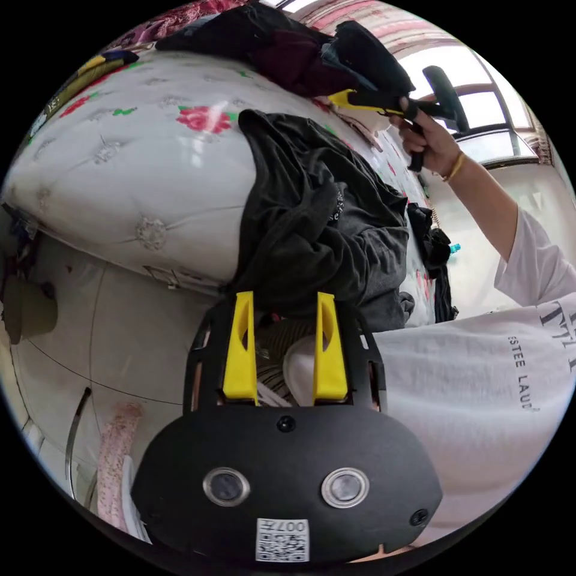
Query: quick q: the surface at 330,430 under 23 millimetres from the cam? Answer in JSON.
Result: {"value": false}
Query: quick q: the surface at 252,412 under 20 millimetres from the cam? Answer in JSON.
Result: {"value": false}
Query: quick q: the surface at 342,422 under 27 millimetres from the cam? Answer in JSON.
Result: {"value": false}
Query: quick q: the surface at 326,438 under 90 millimetres from the cam? Answer in JSON.
Result: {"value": true}
Query: quick q: the surface at 287,435 under 30 millimetres from the cam? Answer in JSON.
Result: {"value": false}
Query: quick q: the surface at 276,437 under 20 millimetres from the cam? Answer in JSON.
Result: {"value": false}
Query: How far away does the surface at 337,431 sit from the point where this was shot, in millimetres? Answer in JSON.
Result: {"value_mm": 43}
